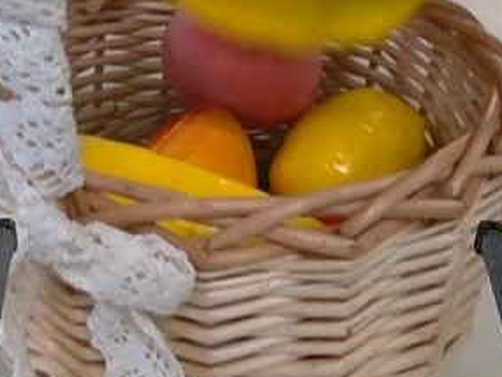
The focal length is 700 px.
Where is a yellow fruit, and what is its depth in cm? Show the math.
Pixel: (363, 134)
Edges: (278, 153), (423, 122)
Span in the image = sqrt((423 - 278)**2 + (153 - 122)**2) = 148 px
True span ~ 5.6 cm
Depth = focal length * true span / span in the image = 700 * 5.6 / 148 = 26.5 cm
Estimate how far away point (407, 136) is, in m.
0.260
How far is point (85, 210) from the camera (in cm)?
16.1
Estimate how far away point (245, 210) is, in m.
0.159
